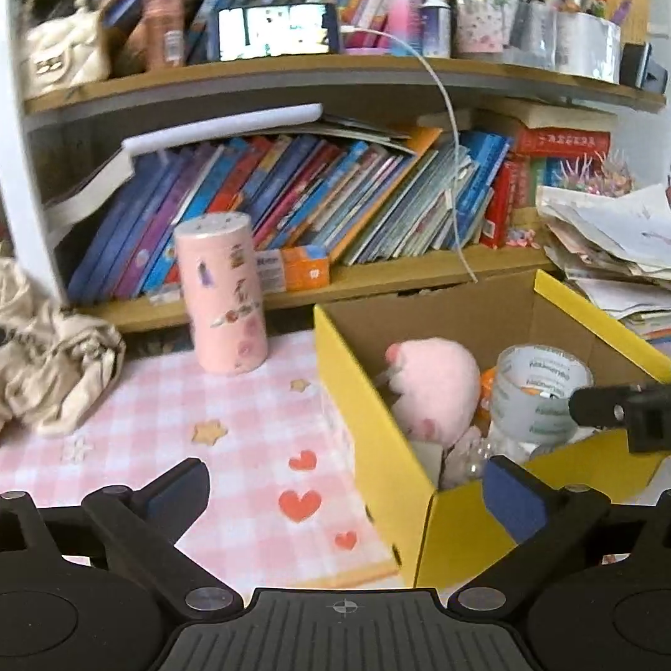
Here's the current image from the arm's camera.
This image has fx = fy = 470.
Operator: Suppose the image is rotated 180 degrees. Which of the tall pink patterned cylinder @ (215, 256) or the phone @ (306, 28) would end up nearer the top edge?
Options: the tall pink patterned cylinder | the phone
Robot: the tall pink patterned cylinder
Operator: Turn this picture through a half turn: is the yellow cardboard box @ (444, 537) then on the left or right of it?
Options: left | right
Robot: left
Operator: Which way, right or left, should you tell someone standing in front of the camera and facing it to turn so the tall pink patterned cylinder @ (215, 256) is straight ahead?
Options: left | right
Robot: right
